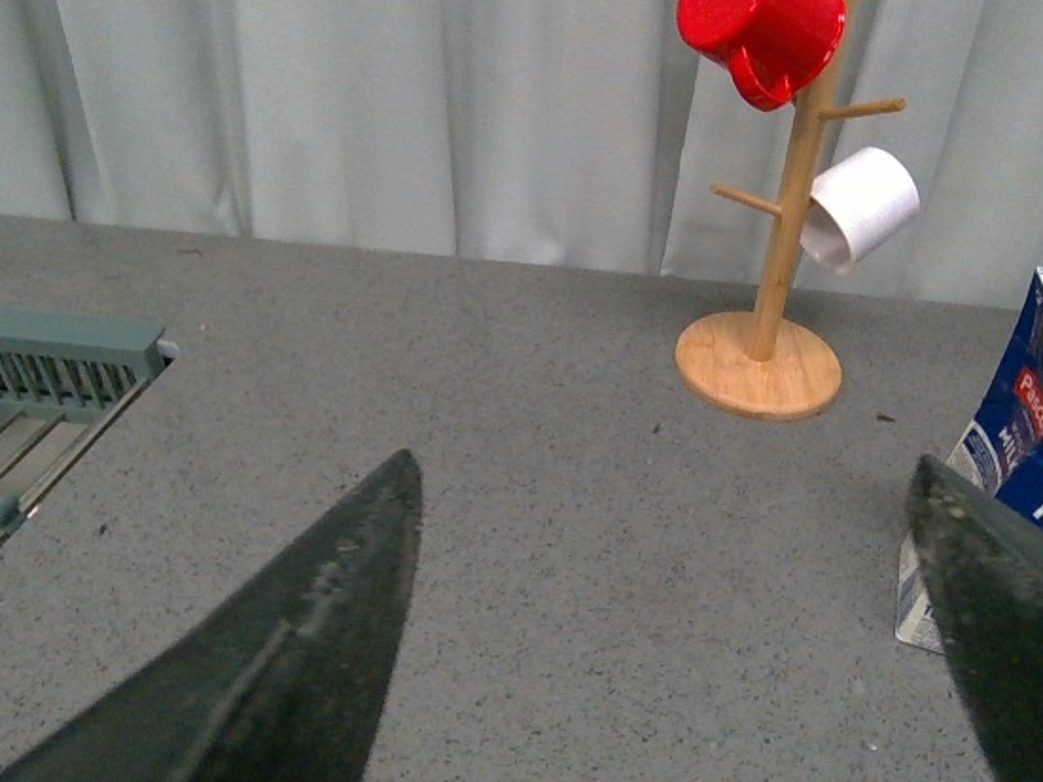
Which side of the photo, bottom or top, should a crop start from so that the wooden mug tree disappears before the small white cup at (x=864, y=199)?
bottom

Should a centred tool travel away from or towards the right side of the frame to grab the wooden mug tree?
towards

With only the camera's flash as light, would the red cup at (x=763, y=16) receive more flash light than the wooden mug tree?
yes

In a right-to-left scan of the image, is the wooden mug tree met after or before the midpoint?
before

